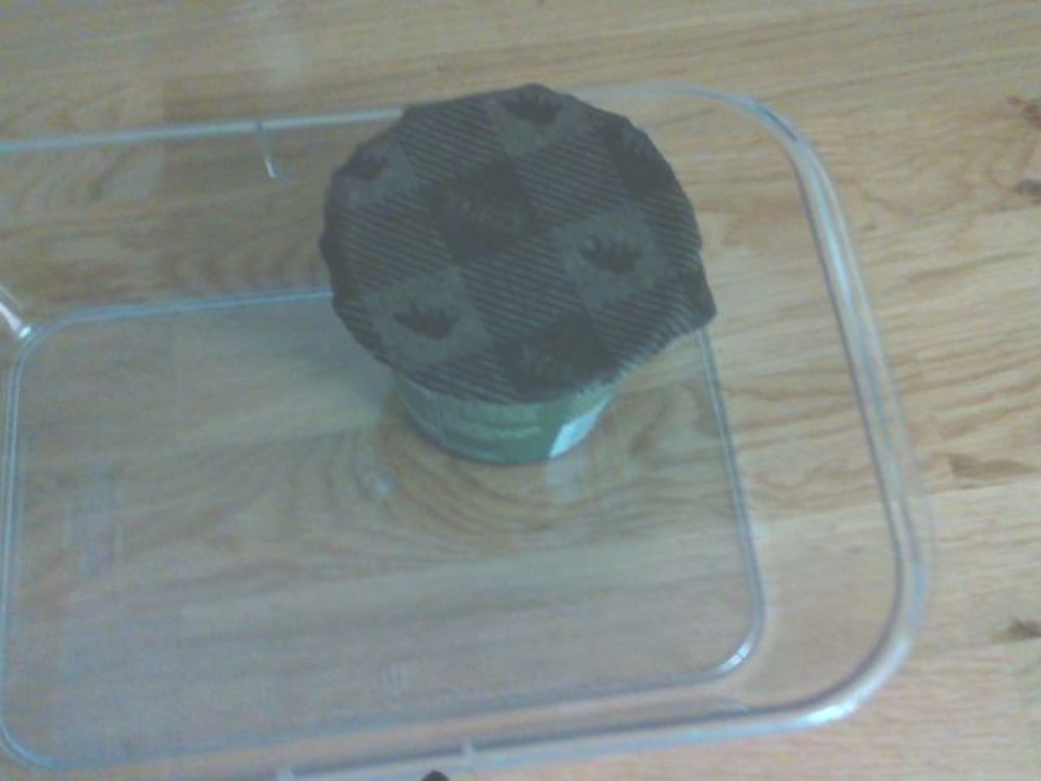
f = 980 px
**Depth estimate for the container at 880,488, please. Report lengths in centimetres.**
32.5 cm from the camera.

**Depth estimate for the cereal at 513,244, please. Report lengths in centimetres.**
24.9 cm from the camera.

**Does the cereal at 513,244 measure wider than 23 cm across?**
no

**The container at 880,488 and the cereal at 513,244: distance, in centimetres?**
It comes to 15.8 cm.

